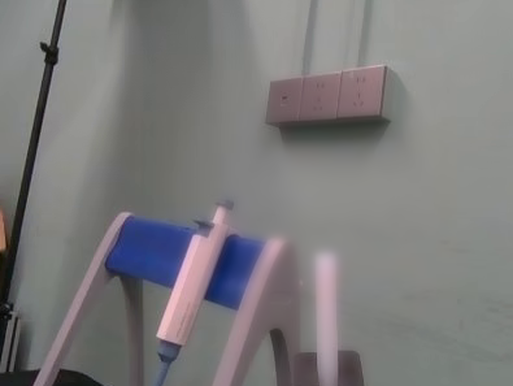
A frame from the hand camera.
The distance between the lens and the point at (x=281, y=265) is forty-seven centimetres.
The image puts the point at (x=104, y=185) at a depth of one hundred forty-eight centimetres.
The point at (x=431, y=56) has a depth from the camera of seventy-nine centimetres.
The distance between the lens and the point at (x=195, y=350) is one hundred nine centimetres.
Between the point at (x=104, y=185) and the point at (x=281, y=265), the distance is one hundred eleven centimetres.
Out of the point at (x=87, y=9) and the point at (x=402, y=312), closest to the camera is the point at (x=402, y=312).
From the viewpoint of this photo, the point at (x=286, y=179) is ninety-eight centimetres away.
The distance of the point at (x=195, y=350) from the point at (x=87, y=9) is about one hundred twenty-two centimetres.
